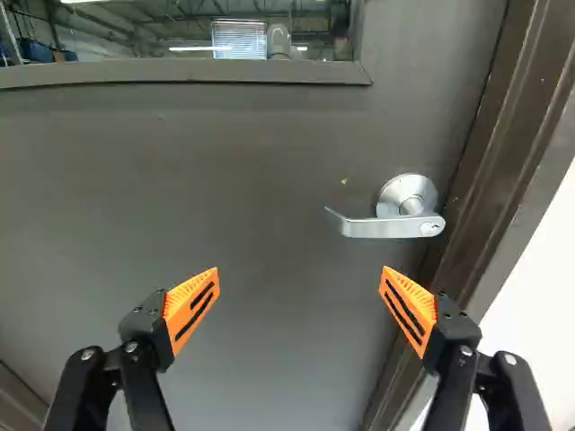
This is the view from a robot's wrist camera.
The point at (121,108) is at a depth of 24.2 cm.
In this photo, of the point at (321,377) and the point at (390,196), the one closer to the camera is the point at (390,196).
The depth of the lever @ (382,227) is 25.0 cm.
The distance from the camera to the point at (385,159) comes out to 28.1 cm.
